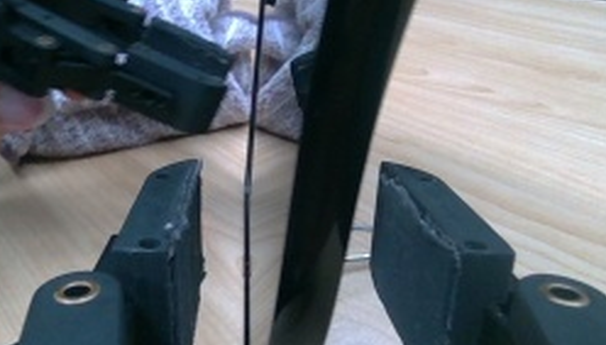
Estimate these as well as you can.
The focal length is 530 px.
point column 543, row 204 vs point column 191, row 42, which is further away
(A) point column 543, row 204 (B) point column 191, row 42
(A) point column 543, row 204
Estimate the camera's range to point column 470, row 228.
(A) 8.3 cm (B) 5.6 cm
(A) 8.3 cm
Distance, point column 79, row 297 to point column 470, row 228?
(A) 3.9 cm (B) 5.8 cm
(B) 5.8 cm
